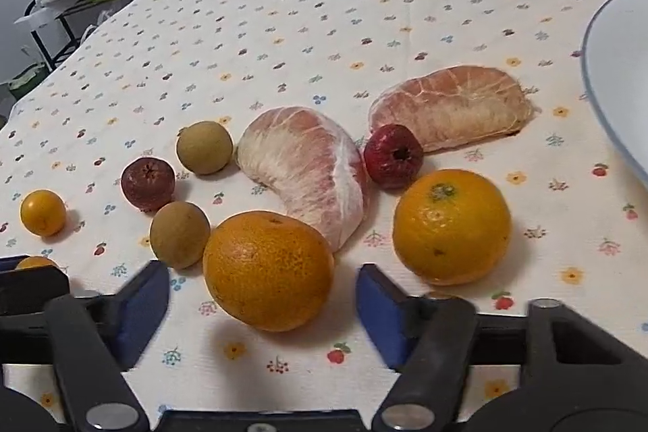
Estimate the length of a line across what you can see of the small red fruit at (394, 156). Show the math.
Actual size ~ 2.4 cm
Opposite edges: (368, 174), (417, 141)
Apparent size = sqrt((417 - 368)**2 + (174 - 141)**2) = 59 px
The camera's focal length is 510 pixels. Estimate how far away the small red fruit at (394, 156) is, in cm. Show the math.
Depth = focal length * actual size / apparent size = 510 * 2.4 / 59 = 20.7 cm
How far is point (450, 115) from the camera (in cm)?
20.7
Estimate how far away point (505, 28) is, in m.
0.267
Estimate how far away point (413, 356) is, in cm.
7.3
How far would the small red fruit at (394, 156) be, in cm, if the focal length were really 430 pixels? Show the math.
Depth = focal length * actual size / apparent size = 430 * 2.4 / 59 = 17.5 cm
